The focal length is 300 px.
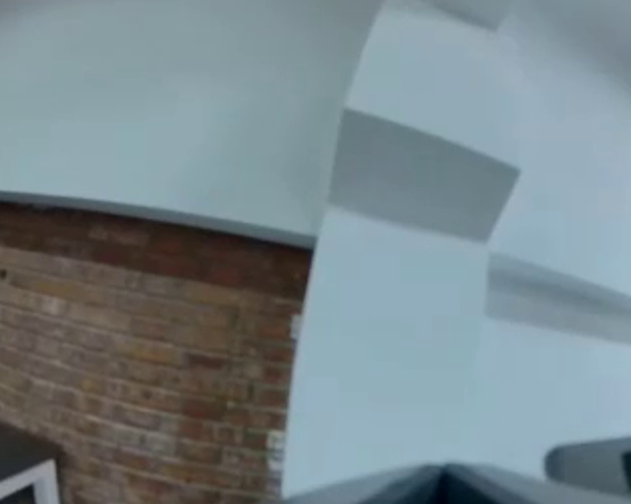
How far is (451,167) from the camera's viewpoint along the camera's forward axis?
23.77 inches

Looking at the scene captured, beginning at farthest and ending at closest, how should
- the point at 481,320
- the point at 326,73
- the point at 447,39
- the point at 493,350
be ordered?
the point at 326,73 > the point at 493,350 > the point at 447,39 > the point at 481,320

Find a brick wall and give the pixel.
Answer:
[97, 322]

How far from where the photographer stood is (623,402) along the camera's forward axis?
0.65m

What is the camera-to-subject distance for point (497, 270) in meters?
0.78

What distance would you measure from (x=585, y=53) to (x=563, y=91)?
57.0cm

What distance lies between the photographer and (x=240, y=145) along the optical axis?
0.82 m

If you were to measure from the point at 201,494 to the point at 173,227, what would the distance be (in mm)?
709

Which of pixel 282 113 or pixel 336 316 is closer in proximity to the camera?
pixel 336 316

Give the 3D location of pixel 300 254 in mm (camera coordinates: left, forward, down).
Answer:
(41, 865, 5)

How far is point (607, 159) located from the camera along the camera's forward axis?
0.85 m

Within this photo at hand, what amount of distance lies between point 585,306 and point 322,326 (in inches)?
38.01

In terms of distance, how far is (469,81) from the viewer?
0.64 meters

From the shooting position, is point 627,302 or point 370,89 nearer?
point 370,89

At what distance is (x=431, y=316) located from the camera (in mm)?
617

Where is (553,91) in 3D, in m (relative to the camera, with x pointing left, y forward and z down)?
(-0.879, 0.942, -0.723)

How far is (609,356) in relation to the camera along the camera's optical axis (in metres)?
0.72

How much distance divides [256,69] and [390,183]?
579mm
